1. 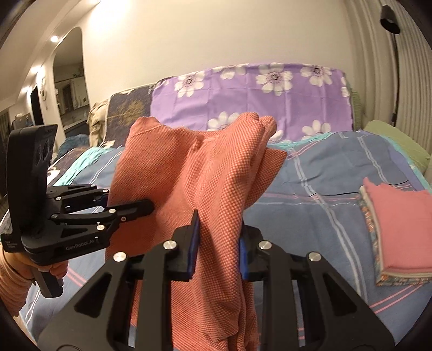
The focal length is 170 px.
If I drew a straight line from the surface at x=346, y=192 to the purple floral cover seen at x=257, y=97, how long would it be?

77.2 cm.

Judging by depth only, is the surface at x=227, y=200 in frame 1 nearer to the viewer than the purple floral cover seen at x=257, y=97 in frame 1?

Yes.

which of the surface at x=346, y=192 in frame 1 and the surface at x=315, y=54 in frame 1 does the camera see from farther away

The surface at x=315, y=54 in frame 1.

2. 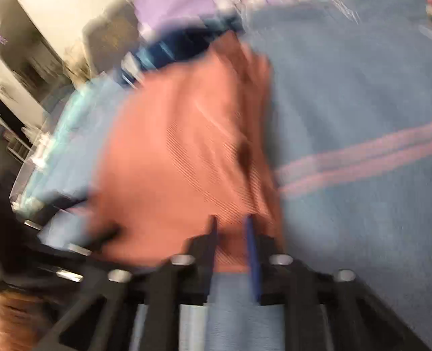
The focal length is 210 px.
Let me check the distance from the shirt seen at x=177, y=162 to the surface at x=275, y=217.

7.7 cm.

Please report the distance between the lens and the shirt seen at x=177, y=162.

14.7 cm.

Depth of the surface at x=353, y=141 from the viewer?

11.5 cm.

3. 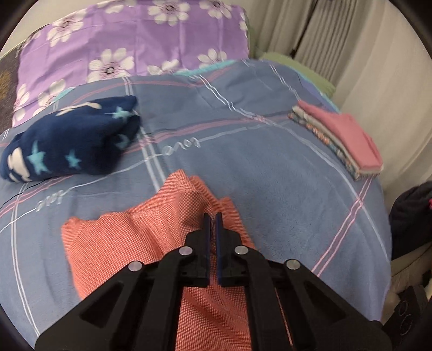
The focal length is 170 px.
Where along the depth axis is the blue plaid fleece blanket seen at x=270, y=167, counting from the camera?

26.2 cm.

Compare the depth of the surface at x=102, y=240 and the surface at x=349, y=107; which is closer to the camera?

The surface at x=102, y=240.

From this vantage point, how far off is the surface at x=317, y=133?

36.7 cm.

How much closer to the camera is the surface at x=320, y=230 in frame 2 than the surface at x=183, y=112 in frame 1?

95.0 cm.

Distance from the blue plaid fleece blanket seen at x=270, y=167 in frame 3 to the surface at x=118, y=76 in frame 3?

77.0 cm.

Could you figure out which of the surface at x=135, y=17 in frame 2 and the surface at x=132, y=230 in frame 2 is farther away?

The surface at x=135, y=17 in frame 2.

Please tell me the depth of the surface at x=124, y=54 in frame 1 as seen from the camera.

111.2 cm.

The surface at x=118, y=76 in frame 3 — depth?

57.7 cm.

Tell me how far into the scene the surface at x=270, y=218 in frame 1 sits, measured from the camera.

30.7 cm.

